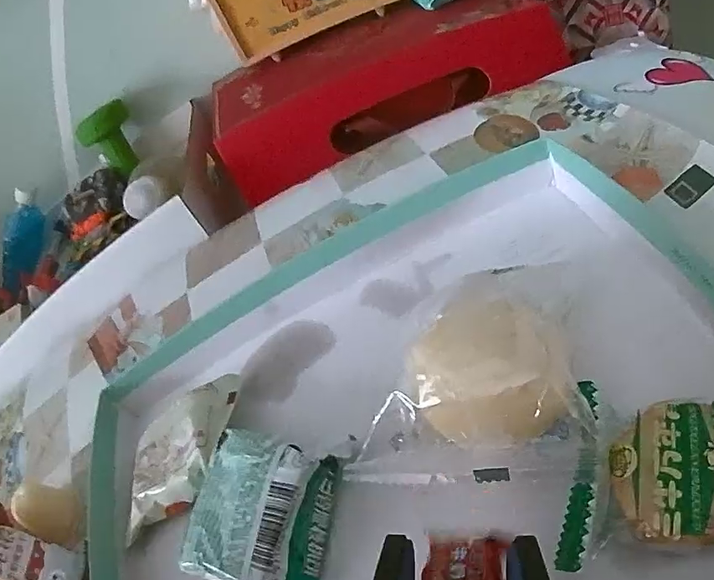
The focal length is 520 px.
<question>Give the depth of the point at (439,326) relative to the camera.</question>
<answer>0.17 metres</answer>
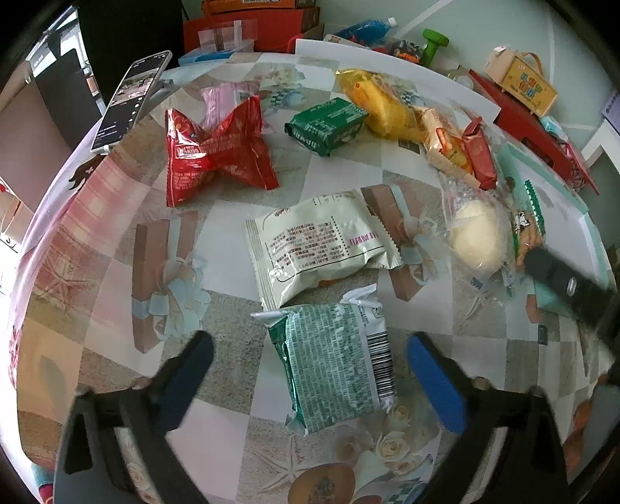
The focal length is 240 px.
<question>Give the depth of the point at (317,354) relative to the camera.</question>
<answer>0.10 metres</answer>
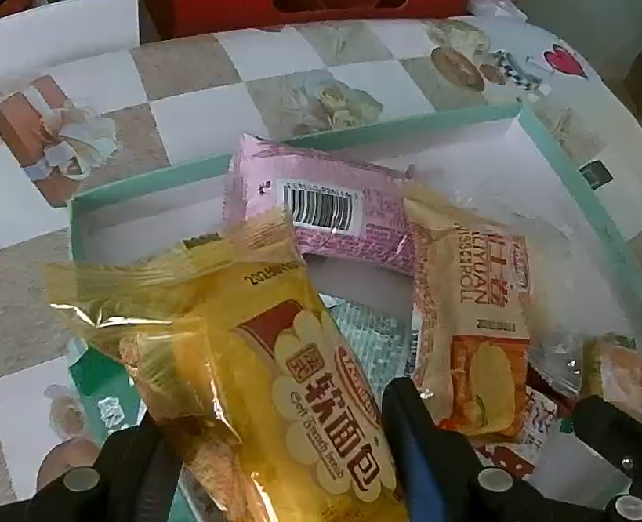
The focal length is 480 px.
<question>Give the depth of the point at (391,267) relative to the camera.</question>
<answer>0.23 metres</answer>
